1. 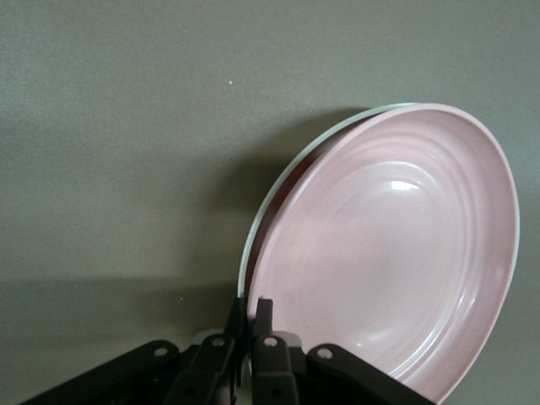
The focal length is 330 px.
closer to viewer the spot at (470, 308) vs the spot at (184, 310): the spot at (184, 310)
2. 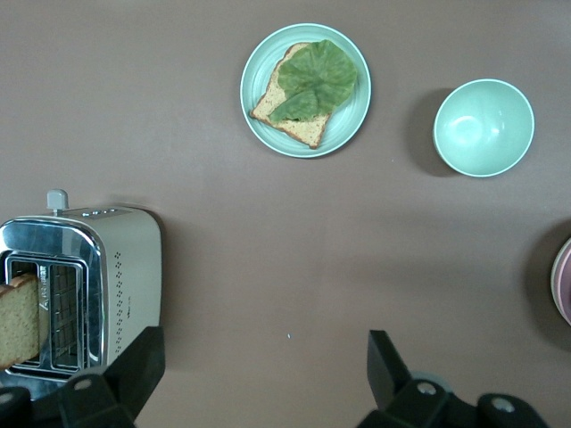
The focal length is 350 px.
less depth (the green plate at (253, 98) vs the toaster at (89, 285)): the toaster
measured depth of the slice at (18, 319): 0.428 meters
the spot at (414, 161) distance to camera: 0.545 meters
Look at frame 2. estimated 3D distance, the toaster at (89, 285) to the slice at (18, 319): 0.099 meters
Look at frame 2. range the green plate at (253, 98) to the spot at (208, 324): 0.391 meters
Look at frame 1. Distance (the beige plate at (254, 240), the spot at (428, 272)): 0.117 meters
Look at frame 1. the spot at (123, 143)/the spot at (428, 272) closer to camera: the spot at (123, 143)
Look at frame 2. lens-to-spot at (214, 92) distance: 0.560 meters
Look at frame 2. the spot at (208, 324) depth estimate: 0.606 meters
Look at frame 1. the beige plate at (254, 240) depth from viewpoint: 0.160 meters
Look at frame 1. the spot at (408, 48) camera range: 0.191 meters
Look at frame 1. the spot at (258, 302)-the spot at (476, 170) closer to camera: the spot at (258, 302)
